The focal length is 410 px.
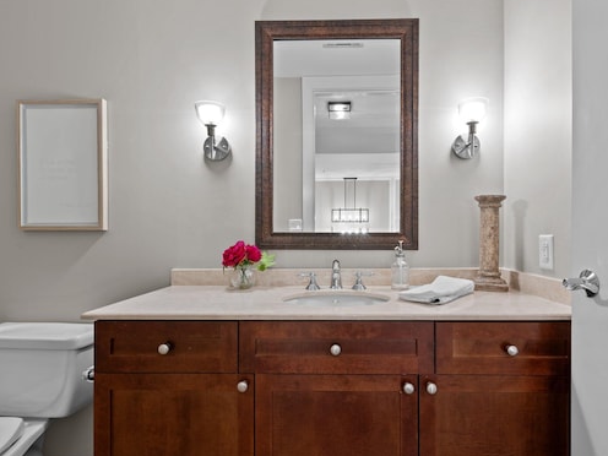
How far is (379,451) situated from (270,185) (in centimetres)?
115

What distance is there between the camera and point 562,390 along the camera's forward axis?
1142 mm

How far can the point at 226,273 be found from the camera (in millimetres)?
1842

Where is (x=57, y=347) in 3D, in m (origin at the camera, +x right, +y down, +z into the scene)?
(-0.95, 0.46, 1.63)

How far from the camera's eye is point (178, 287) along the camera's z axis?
1.83 meters

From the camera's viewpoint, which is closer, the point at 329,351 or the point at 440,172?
the point at 329,351

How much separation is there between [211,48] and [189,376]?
1.41 metres

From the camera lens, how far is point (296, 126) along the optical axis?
6.07 feet

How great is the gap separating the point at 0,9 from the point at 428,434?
8.19 ft

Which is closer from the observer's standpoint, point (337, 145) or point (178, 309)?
point (178, 309)

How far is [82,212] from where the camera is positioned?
1.91m

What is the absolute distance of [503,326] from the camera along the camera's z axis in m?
1.18

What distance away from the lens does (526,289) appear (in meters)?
1.53

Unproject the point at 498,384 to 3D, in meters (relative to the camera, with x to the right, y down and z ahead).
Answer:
(0.58, 0.46, 1.16)

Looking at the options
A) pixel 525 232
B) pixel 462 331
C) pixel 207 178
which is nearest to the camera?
pixel 462 331

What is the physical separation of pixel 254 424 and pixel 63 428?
47.5 inches

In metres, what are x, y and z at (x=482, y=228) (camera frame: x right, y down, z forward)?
(0.74, 0.00, 1.64)

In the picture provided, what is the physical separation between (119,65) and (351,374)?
168cm

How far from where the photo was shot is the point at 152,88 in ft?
6.25

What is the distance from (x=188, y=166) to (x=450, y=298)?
1.27m

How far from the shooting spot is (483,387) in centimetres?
117

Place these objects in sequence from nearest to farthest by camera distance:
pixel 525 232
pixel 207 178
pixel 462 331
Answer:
1. pixel 462 331
2. pixel 525 232
3. pixel 207 178
